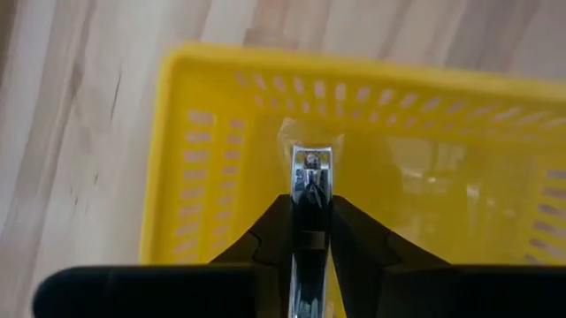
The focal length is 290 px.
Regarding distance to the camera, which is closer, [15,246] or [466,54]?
[466,54]

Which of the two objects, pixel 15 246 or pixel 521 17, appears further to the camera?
pixel 15 246

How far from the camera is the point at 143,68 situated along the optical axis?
150 millimetres

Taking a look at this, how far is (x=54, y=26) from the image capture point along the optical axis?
0.521 feet

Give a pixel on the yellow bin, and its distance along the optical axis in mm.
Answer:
(221,132), 114 mm

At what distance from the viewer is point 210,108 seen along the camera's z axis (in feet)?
0.337

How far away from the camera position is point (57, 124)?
16.2 cm

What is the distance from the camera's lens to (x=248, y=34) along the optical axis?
0.138 meters

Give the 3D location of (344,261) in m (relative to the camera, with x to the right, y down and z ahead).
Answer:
(0.017, 0.029, 0.082)

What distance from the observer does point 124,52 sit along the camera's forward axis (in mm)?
152

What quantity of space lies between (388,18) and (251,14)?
0.064 metres

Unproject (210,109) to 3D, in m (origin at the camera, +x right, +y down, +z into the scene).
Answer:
(-0.027, -0.019, 0.104)

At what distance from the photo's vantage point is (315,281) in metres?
0.093

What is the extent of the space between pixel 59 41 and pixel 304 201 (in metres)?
0.168

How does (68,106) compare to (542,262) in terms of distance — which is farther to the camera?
(68,106)

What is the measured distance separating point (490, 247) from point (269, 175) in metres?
0.101

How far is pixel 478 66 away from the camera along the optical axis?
0.121 metres

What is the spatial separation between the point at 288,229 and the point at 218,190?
0.049 meters
